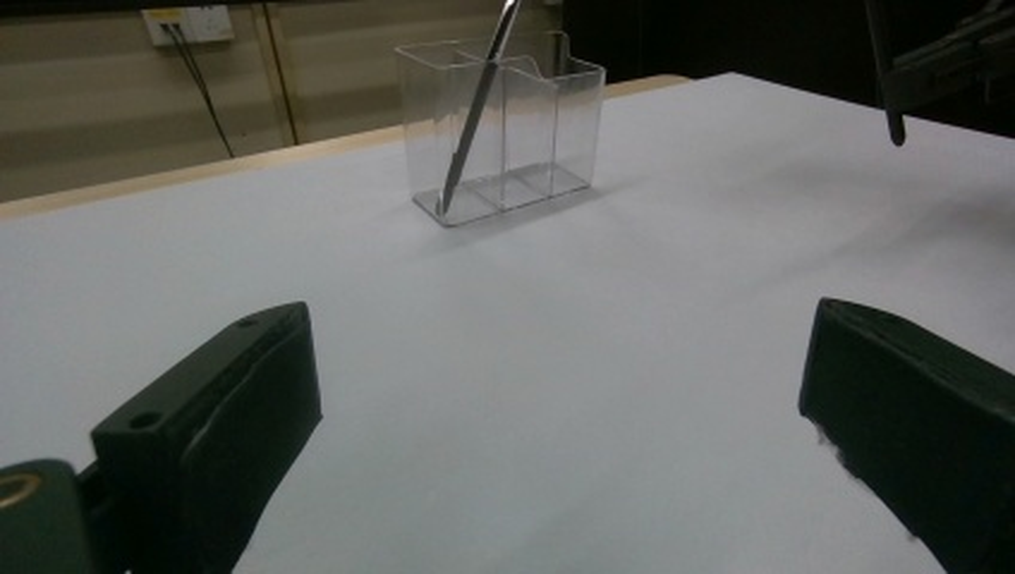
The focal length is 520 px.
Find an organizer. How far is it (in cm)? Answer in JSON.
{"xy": [530, 163], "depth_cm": 34.6}
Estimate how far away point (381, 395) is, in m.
0.223
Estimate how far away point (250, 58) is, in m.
1.281
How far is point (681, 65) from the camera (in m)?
1.412
